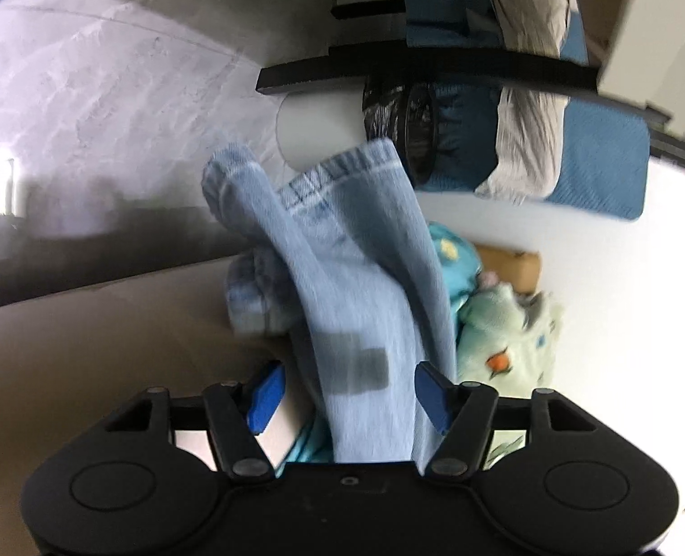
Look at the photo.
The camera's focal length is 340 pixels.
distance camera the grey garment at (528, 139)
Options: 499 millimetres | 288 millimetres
499 millimetres
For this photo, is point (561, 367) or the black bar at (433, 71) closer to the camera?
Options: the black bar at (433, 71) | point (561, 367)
the black bar at (433, 71)
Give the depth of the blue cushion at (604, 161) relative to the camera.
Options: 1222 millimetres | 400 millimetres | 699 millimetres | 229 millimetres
699 millimetres
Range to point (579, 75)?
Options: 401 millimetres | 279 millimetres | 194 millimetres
279 millimetres
